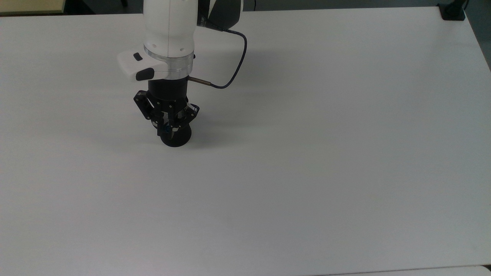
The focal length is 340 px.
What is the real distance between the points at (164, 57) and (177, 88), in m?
0.077
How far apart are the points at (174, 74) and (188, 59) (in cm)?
3.6
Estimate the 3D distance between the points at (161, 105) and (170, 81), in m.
0.083
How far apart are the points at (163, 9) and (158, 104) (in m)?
0.214
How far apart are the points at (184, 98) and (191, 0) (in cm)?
20.6
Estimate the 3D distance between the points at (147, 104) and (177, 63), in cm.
16.5
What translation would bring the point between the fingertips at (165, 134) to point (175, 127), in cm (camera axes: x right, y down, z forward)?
2.9, -1.4, -2.9
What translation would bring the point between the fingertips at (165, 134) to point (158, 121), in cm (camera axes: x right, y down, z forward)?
-0.5, -2.7, -3.5
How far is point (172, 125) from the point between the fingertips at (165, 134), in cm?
5.1
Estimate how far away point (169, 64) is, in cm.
59.3
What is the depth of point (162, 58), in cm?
58.4
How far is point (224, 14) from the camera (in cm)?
62.1
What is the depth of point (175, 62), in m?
0.592
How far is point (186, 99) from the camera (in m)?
0.698
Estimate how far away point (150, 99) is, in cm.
69.5
